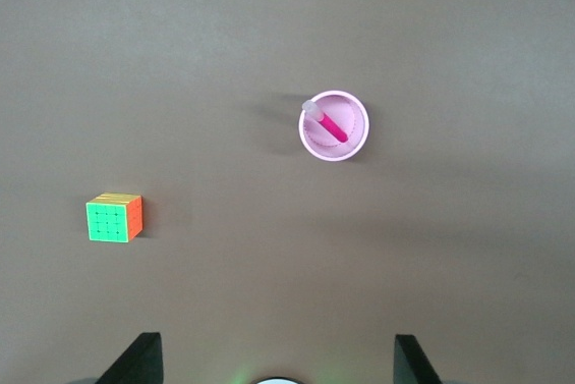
(1) How far from the tips of my gripper is the pink marker seen at <310, 106> (inches)?
Solution: 14.8
